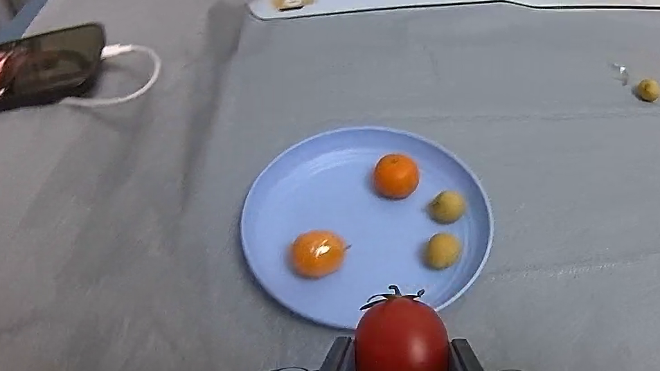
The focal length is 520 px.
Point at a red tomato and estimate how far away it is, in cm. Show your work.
Location: (402, 352)
Edge pixels: (354, 345), (448, 348)
Apparent span = sqrt((448 - 354)^2 + (348 - 345)^2) = 94 px
True span ≈ 2.6 cm
Depth = focal length * true span / apparent span = 520 * 2.6 / 94 = 14.4 cm
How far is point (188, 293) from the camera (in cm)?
34.6
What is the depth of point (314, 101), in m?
0.519
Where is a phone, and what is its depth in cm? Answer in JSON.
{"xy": [14, 75], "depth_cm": 27.7}
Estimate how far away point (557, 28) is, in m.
0.617
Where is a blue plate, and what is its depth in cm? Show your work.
Location: (308, 193)
Edge pixels: (242, 250), (487, 199)
Apparent span = sqrt((487 - 242)^2 + (250 - 199)^2) = 250 px
True span ≈ 20.0 cm
Depth = focal length * true span / apparent span = 520 * 20.0 / 250 = 41.6 cm
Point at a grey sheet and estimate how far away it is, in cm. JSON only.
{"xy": [557, 193], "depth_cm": 46.3}
